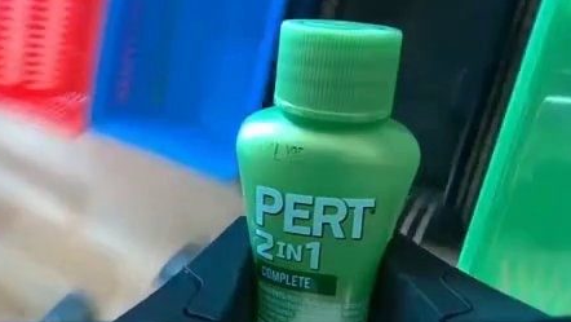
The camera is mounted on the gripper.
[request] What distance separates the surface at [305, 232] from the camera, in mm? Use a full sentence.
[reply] The distance from the camera to the surface at [305, 232] is 74 mm.
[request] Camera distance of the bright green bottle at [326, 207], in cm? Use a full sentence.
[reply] Measured from the camera, the bright green bottle at [326, 207] is 7.2 cm away.
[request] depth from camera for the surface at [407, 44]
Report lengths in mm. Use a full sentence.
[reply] The camera sees the surface at [407, 44] at a depth of 217 mm.
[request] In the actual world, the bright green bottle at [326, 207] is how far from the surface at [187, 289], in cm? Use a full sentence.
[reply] Between the bright green bottle at [326, 207] and the surface at [187, 289], the distance is 2.6 cm.
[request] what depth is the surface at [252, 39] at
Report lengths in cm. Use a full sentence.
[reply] The z-distance from the camera to the surface at [252, 39] is 24.0 cm.
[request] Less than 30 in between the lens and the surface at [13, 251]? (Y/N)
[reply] Y.
